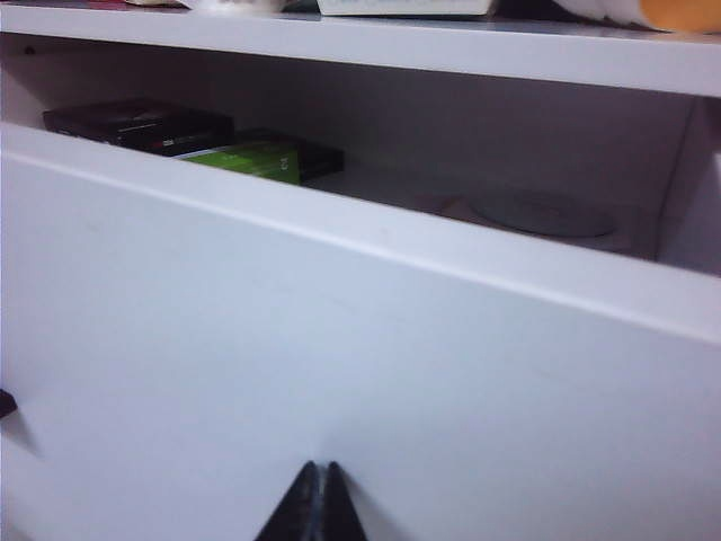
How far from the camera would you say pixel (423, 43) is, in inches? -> It's roughly 9.1 inches from the lens.
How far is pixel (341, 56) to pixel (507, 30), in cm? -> I get 7.8 centimetres.
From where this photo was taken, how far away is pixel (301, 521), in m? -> Close to 0.079 metres.
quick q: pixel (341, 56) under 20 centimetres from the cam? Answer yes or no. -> no
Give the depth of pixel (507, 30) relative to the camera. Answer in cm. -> About 22.4 centimetres.
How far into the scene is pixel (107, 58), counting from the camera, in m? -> The camera is 0.511 metres from pixel (107, 58).
